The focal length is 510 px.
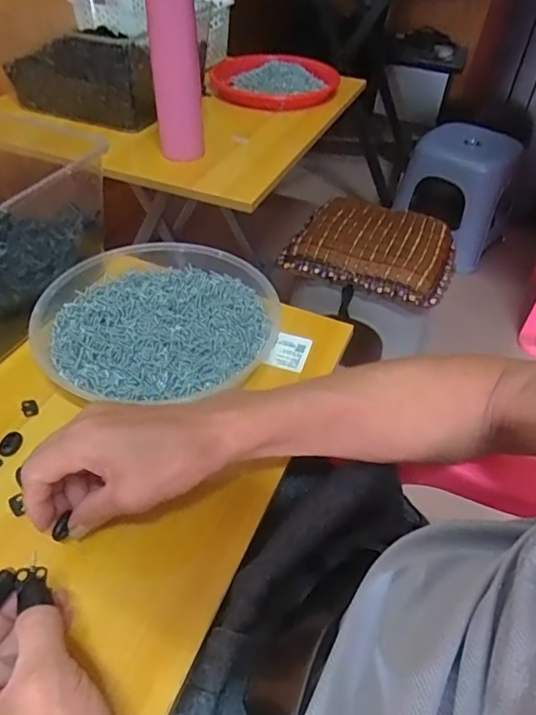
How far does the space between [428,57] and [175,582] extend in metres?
2.452

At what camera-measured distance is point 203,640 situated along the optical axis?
1.061 ft

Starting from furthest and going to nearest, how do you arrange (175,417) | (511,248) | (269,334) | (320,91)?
(511,248) > (320,91) > (269,334) > (175,417)

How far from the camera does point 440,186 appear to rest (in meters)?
1.550

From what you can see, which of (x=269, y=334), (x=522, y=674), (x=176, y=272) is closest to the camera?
(x=522, y=674)

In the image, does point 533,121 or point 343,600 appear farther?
point 533,121

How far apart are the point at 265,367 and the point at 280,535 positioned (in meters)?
0.179

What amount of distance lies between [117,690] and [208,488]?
5.48 inches

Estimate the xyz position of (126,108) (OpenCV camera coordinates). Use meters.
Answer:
(-0.233, -0.410, 0.845)

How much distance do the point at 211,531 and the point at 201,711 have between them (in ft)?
0.358

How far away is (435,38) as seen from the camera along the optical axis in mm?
2038

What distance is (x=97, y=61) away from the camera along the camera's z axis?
2.980 ft

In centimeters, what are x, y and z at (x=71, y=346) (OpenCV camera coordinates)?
(-18.1, -1.0, 47.2)

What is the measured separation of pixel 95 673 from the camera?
1.019ft

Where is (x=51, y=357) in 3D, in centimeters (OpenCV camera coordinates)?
(-19.4, 0.0, 45.8)

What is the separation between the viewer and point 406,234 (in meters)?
1.015

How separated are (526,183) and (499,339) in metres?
0.448

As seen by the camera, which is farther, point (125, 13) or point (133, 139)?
point (125, 13)

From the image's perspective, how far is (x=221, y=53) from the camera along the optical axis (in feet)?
3.809

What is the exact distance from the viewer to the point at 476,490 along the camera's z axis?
44.1 cm

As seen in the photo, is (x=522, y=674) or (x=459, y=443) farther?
(x=459, y=443)

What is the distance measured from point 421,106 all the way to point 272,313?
7.032 ft

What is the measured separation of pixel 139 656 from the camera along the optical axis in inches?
12.34
